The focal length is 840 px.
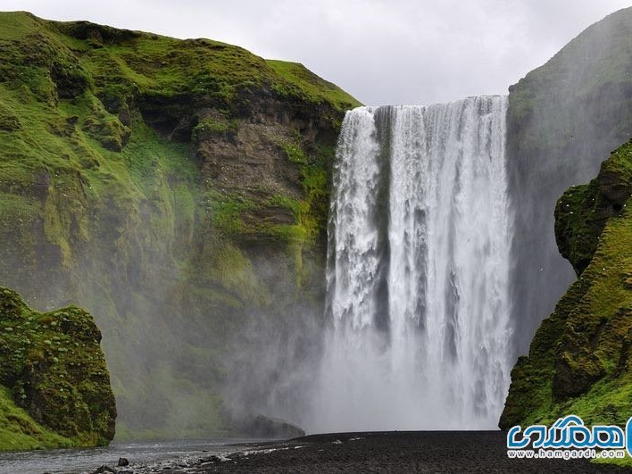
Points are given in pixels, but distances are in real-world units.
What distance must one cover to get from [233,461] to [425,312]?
43.8m

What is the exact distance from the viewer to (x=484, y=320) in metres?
74.3

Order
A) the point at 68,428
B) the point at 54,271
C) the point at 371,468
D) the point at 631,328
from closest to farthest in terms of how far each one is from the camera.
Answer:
the point at 371,468 < the point at 631,328 < the point at 68,428 < the point at 54,271

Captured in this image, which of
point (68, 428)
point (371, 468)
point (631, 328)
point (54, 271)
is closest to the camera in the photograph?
point (371, 468)

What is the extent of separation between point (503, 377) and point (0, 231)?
43.2 meters

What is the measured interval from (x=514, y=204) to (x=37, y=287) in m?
42.6

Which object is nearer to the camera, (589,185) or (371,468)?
(371,468)

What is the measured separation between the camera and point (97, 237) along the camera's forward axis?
74.9 metres

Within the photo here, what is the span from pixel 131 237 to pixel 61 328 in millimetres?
22445

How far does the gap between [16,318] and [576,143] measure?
163ft

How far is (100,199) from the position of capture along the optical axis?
76.6 metres

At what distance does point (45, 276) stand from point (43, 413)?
1795 centimetres

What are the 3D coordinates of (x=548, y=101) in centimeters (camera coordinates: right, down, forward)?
(2188, -1277, 7830)

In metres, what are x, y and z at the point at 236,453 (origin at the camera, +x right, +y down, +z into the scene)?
(-4.12, 11.15, 43.27)

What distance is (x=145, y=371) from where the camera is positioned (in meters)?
74.5

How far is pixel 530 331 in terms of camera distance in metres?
72.1

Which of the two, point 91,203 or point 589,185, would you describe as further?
point 91,203

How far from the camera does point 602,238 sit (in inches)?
2063

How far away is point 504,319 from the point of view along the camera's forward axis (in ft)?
241

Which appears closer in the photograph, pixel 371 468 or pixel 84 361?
pixel 371 468

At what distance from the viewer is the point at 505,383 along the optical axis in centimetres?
7066

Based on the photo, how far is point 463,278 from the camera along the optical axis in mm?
77513

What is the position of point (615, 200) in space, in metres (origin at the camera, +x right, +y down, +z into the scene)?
(19.68, -2.41, 54.62)
